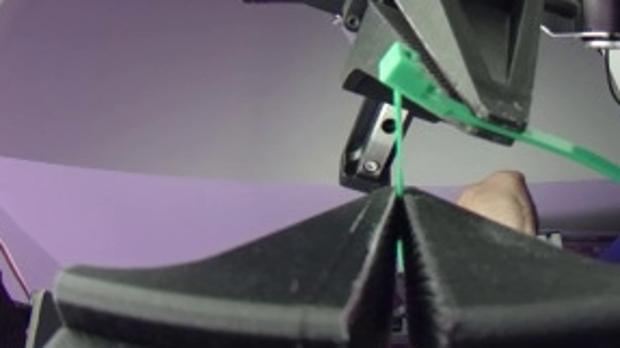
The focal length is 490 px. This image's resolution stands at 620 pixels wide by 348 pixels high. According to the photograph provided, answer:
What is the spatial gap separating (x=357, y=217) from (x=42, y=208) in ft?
6.008

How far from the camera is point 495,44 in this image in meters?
0.116

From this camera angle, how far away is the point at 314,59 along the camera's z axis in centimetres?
171.0

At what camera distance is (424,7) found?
10.9 centimetres

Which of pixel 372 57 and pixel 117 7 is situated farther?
pixel 117 7

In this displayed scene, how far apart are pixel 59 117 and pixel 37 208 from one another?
341 mm

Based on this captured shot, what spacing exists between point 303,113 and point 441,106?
1511 mm

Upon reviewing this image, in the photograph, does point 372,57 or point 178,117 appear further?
point 178,117

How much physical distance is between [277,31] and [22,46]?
116.2 cm

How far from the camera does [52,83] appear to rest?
5.653 ft

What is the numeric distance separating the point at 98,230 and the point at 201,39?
0.808 metres

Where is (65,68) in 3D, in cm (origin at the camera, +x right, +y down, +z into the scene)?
(-99.0, -36.3, 176.4)

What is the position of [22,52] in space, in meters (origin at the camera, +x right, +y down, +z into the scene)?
(-1.269, -0.436, 1.828)

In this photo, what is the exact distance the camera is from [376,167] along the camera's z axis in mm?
194

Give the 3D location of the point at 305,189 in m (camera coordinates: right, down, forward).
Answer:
(-0.013, 0.045, 1.448)

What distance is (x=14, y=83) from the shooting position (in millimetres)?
1732

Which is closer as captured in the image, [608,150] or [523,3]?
[523,3]

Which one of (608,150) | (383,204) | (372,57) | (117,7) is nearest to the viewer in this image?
(383,204)

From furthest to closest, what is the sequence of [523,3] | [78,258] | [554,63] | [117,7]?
[117,7] → [78,258] → [554,63] → [523,3]

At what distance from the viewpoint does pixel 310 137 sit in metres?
1.535

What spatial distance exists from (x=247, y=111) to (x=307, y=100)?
0.668 ft

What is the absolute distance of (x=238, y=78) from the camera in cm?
167.8

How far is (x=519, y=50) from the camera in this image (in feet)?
0.337
